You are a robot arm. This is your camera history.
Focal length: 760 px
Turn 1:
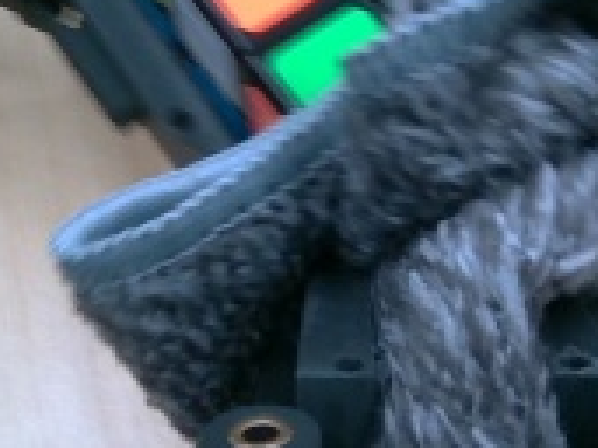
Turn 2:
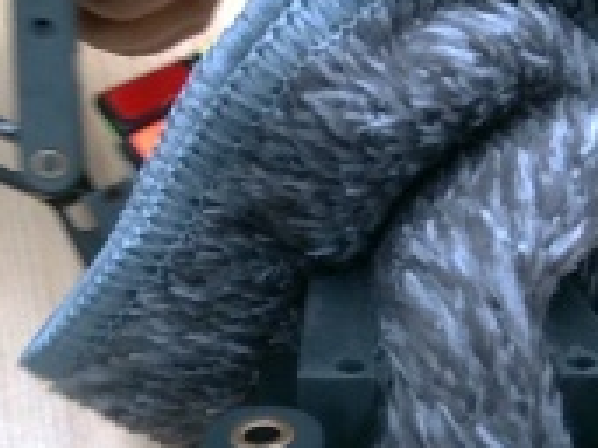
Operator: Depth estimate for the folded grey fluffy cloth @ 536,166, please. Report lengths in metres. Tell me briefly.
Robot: Estimated at 0.080 m.
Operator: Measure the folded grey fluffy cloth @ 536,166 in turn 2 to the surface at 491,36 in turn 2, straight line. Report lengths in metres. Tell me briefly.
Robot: About 0.014 m apart.
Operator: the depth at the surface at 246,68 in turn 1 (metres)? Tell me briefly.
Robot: 0.126 m from the camera.
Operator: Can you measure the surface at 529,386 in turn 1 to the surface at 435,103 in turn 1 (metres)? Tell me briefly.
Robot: My estimate is 0.031 m.
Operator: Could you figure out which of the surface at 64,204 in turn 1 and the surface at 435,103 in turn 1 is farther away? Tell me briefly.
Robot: the surface at 64,204 in turn 1
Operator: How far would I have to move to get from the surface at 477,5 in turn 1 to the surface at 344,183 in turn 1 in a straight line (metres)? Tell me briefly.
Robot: They're about 0.024 m apart.
